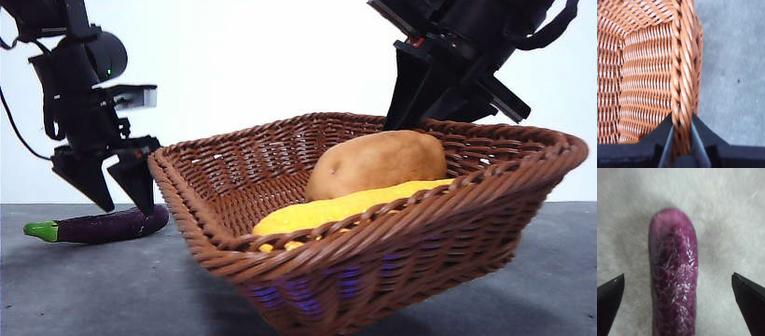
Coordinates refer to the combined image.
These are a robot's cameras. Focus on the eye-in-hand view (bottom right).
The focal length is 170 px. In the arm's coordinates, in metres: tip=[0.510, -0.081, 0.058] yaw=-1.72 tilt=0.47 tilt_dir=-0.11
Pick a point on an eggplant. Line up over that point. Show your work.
Eggplant: at (673, 274)
Spot straight below the gripper: (678, 278)
Error right in the image ≈ -0.005 m
Error up in the image ≈ 0.003 m
Image right, in the arm's axes = (cos(yaw), sin(yaw)) = (cos(-1.72), sin(-1.72)) = (-0.149, -0.989)
Image up, in the arm's axes = (-sin(yaw), cos(yaw)) = (0.989, -0.149)
Move = error right · image right + error up · image up = -0.005 · (-0.149, -0.989) + 0.003 · (0.989, -0.149) = (0.004, 0.004) m
Goal = tip + move = (0.510, -0.081) + (0.004, 0.004) = (0.514, -0.077) m
Distance to move = √(0.004² + 0.004²) = 0.006 m
Lined up already (within 0.02 m)? 0.006 < 0.02, so yes
